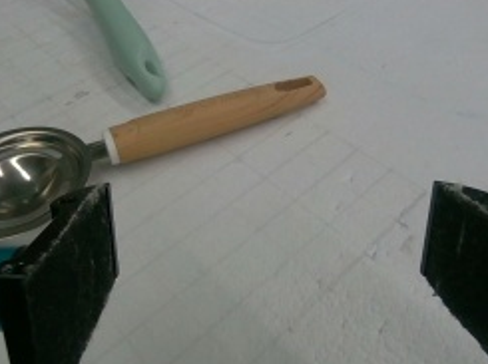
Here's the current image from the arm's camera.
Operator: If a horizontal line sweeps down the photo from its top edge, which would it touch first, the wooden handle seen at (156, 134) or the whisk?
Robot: the whisk
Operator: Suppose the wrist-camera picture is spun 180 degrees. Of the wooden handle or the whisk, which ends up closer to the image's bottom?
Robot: the whisk
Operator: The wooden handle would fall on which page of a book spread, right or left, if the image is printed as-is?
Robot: left
